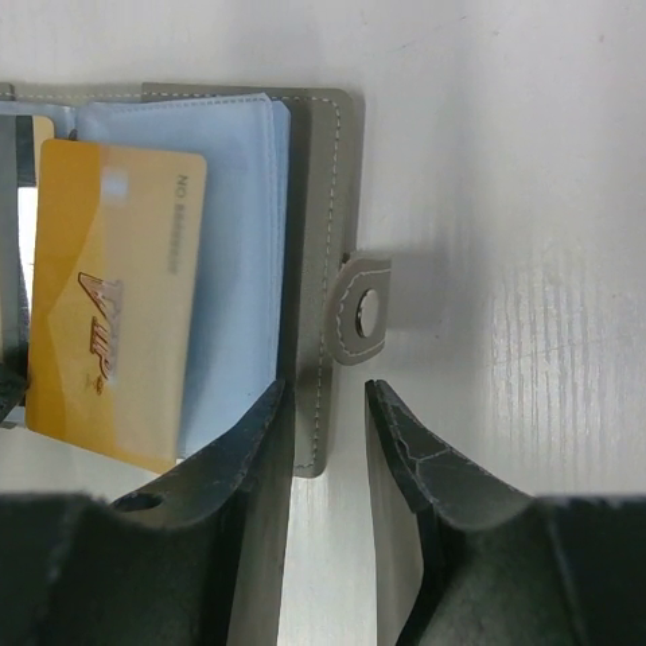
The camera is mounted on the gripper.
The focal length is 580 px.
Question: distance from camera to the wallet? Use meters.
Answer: 0.153

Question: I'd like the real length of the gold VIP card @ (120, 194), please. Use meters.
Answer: 0.085

